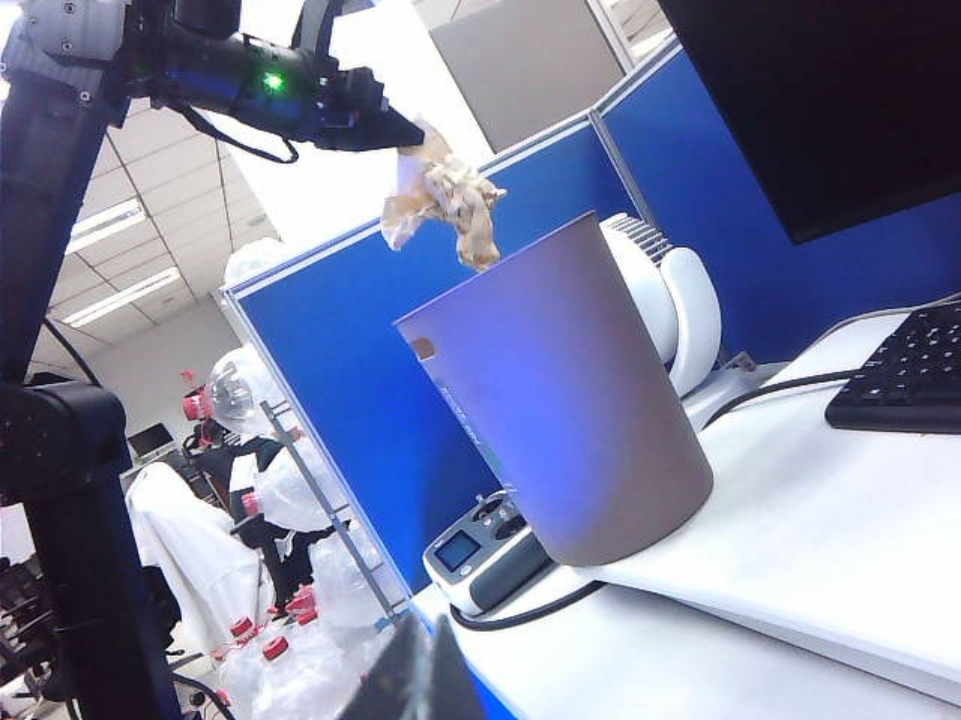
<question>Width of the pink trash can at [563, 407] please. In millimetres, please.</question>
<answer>168 mm</answer>
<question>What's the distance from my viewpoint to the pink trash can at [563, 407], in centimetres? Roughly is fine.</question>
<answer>52 cm</answer>
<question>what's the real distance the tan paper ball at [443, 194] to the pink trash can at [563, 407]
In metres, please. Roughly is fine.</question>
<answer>0.20 m</answer>
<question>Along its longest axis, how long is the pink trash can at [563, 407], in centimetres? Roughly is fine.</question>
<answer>25 cm</answer>
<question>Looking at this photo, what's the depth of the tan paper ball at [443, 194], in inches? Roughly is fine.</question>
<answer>22 in</answer>
